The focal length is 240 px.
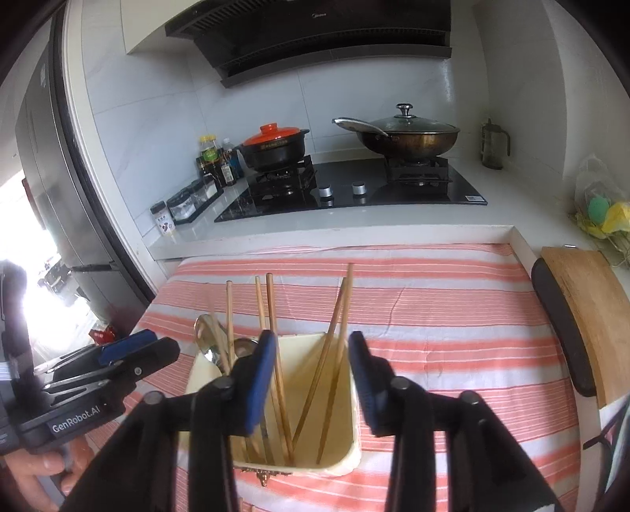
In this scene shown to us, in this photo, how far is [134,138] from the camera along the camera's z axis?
55.9 cm

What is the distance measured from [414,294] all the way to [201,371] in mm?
344

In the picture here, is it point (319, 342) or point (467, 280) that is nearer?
point (319, 342)

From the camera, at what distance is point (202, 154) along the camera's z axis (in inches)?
34.23

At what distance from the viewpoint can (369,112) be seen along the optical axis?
786 mm

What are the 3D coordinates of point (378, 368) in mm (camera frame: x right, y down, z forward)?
(29, 40, 94)

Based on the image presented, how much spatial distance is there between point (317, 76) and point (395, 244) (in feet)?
2.498

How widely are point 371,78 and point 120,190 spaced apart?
3.186 feet

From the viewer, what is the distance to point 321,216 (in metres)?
0.555

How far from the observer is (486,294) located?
0.345m

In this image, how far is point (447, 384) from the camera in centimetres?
25.4

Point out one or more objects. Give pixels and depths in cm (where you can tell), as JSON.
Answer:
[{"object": "wooden cutting board", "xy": [582, 307]}, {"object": "black stove", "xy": [354, 189], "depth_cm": 58.6}, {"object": "lidded wok", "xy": [405, 133], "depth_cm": 48.7}, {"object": "orange lid", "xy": [270, 134], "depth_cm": 64.8}, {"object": "holder", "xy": [338, 464], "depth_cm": 13.0}, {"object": "spoons", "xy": [208, 342], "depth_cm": 22.1}]

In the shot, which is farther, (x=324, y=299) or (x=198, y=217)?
(x=198, y=217)

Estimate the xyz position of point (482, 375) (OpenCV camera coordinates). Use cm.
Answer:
(23.2, 14.1, 24.5)

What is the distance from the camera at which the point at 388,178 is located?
646 mm

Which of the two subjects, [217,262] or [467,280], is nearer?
[467,280]

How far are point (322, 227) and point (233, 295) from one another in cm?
23.8

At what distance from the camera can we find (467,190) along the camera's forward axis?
52.8cm
